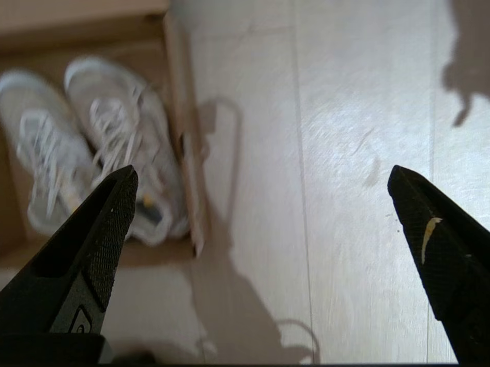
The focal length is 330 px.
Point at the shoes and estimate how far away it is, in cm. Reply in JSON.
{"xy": [85, 144], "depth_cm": 47.9}
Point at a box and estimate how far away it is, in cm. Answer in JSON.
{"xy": [185, 155], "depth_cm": 41.2}
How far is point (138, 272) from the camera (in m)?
0.60
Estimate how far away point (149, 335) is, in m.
0.63
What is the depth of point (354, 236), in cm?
56.7
